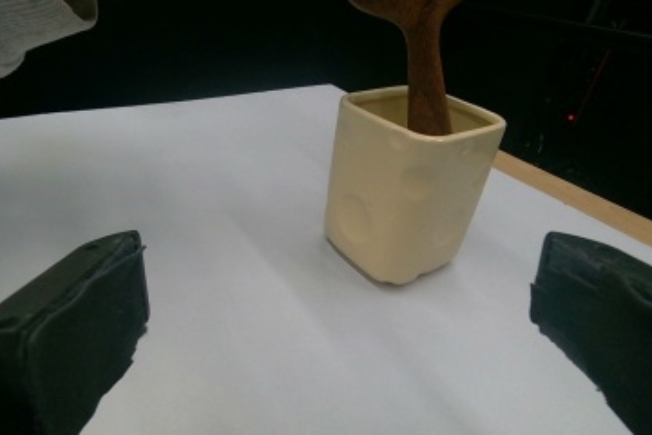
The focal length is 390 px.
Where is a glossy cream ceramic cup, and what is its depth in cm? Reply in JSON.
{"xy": [406, 182], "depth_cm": 21.4}
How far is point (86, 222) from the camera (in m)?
0.30
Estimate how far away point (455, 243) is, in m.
0.27
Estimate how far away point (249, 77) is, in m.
0.80
